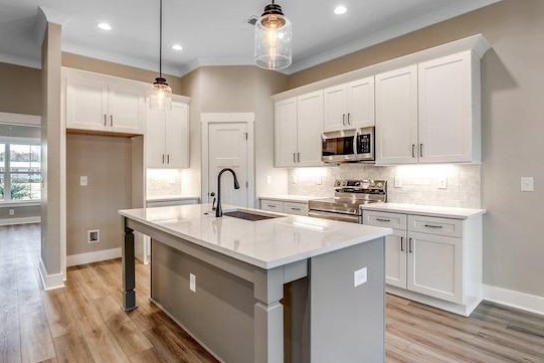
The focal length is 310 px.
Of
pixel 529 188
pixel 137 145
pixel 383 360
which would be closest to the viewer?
pixel 383 360

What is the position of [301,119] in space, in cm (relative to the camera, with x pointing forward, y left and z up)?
(450, -43, 92)

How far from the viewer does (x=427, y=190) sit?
3.47m

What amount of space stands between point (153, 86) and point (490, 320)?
372 cm

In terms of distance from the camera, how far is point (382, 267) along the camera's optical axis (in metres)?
1.99

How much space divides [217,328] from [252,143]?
3026 mm

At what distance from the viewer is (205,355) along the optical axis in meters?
2.22

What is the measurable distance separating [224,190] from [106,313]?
89.3 inches

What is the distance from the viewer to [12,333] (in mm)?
2501

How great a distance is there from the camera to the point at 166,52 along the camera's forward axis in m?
4.54

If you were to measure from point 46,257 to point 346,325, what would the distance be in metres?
3.45

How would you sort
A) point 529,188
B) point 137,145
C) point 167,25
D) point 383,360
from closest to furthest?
point 383,360 < point 529,188 < point 167,25 < point 137,145

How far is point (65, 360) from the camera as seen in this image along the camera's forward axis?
2.15m

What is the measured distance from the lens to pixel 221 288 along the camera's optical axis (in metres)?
2.10

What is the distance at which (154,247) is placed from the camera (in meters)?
3.01

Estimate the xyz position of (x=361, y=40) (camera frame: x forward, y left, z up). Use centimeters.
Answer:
(404, -118, 187)

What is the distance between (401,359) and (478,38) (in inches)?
109

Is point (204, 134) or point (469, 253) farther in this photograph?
point (204, 134)

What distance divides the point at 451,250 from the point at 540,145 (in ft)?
4.04

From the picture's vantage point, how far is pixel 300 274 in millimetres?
1491

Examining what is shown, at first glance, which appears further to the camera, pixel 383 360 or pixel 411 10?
pixel 411 10

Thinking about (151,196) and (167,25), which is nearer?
(167,25)

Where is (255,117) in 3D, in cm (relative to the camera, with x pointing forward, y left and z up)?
(472, 25, 100)
